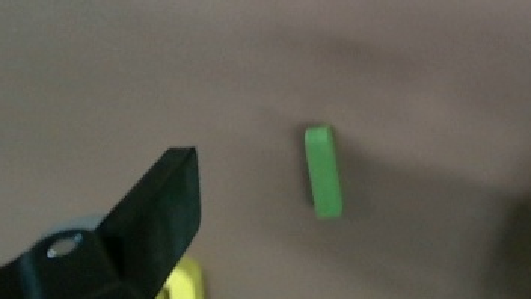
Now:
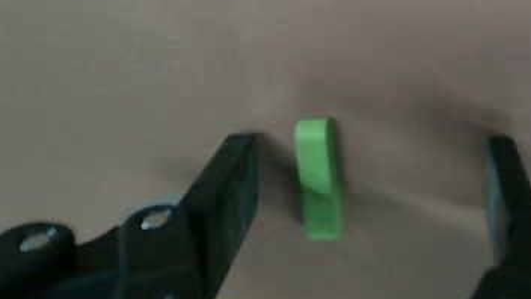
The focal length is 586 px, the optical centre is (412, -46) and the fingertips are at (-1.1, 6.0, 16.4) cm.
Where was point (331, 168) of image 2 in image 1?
[335, 162]
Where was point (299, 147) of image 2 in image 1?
[308, 149]
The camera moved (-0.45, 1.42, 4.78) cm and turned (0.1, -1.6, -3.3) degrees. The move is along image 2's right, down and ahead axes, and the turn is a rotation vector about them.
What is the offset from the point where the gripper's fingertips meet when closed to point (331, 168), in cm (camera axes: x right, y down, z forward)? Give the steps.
In image 1: (335, 162)
Lens distortion: small
Without the rotation = (335, 162) rotated by (-0.1, 1.6, 3.3) degrees = (340, 158)
Disparity in y = 158 - 168 = -10 px
Pixels from centre = 158 - (-46) = 204 px
Depth = (focal length * move down - pixels from centre * move ahead) / disparity = (586 * 1.42 - 204 * 4.78) / (-10) = (832.12 - 975.12) / (-10) = -143 / (-10) = 14.3 cm
Right of the camera = (x - centre x) * depth / focal length = (331 - 412) * 14.3 / 586 = -2.0 cm
Down from the camera = (y - centre y) * depth / focal length = (168 - (-46)) * 14.3 / 586 = 5.2 cm
From the fingertips = (right, down, depth) - fingertips = (-2.0, 5.2, 14.3) - (-1.1, 6.0, 16.4) = (-0.9, -0.8, -2.1) cm
If I closed now, would that point be between the fingertips? yes
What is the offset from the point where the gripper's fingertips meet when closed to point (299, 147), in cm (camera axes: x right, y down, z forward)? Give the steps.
In image 1: (308, 149)
Lens distortion: small, but the point shifts too little to triangulate reliably
Depth by eye ~ 15.1 cm
Right of the camera = (x - centre x) * depth / focal length = (299 - 412) * 15.1 / 586 = -2.9 cm
Down from the camera = (y - centre y) * depth / focal length = (147 - (-46)) * 15.1 / 586 = 5.0 cm
From the fingertips = (right, down, depth) - fingertips = (-2.9, 5.0, 15.1) - (-1.1, 6.0, 16.4) = (-1.8, -1.0, -1.3) cm
If I closed now, would that point be between the fingertips? maybe
